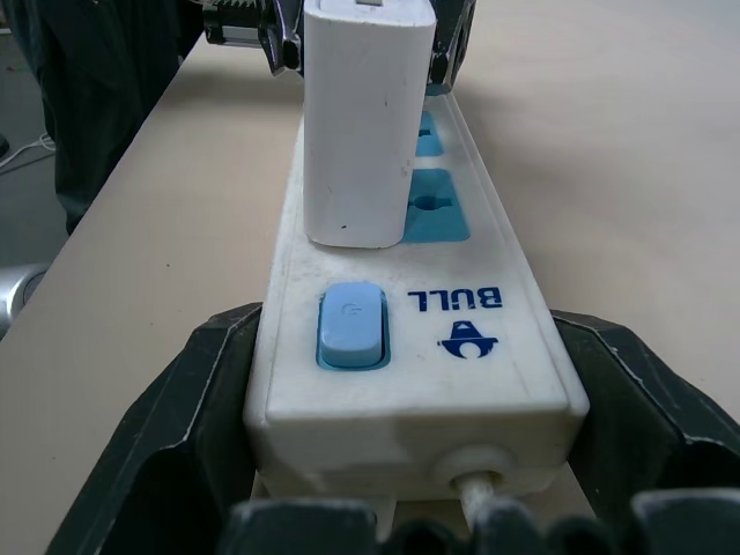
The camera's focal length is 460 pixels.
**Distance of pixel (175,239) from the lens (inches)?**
5.8 inches

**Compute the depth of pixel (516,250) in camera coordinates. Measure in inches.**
3.8 inches

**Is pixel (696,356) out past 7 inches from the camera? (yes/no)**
No

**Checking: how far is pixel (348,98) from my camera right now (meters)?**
0.074 meters

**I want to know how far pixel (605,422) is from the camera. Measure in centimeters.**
6.9 centimeters

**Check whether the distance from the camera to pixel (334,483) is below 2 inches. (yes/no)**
No

